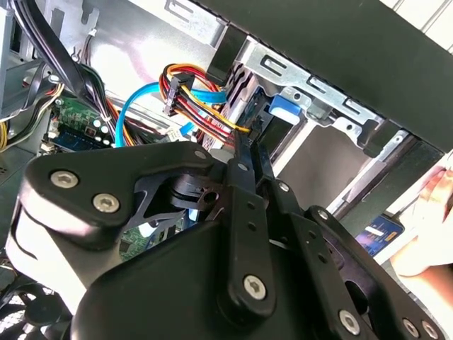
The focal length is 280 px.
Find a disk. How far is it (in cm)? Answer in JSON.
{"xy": [281, 113], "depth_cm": 14.6}
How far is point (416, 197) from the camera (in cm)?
38.1
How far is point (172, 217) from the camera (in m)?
0.12
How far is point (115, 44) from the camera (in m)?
0.28
